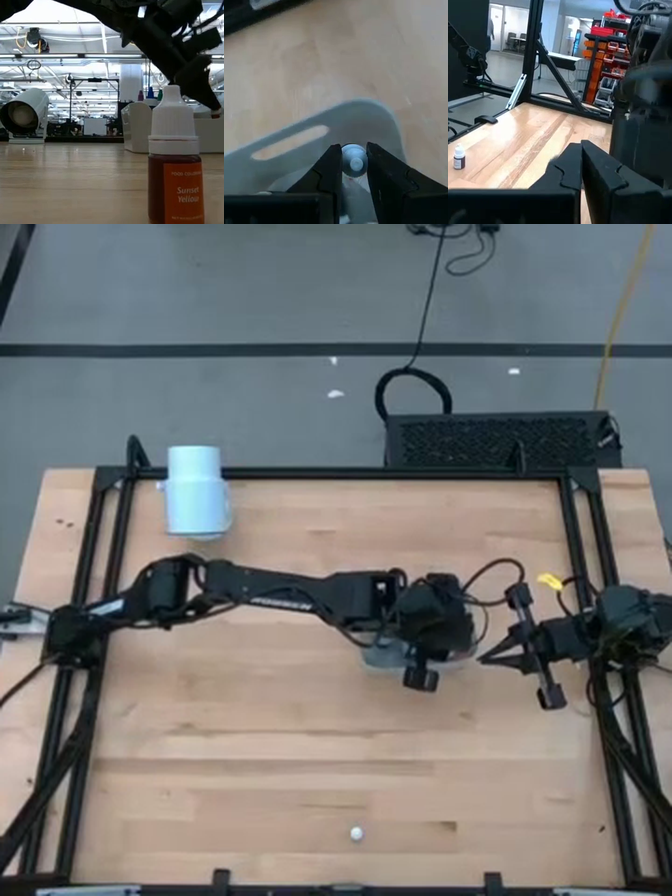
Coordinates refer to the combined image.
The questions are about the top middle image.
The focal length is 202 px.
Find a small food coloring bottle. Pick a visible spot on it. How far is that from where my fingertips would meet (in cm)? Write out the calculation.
Where the fingertips would meet: at (351, 149), depth ~ 11.0 cm
Small food coloring bottle: at (353, 158), depth ~ 9.0 cm
Ahead = object depth - fingertip depth = 9.0 - 11.0 = -2.0 cm
Right of the fingertips ~ -0.1 cm
Down from the fingertips ~ 0.1 cm
Distance = sqrt(ahead**2 + right**2 + down**2) = sqrt((-2.0)**2 + (-0.1)**2 + 0.1**2) = 2.0 cm
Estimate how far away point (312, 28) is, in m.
0.256
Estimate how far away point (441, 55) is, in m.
0.196
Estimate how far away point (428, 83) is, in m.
0.189
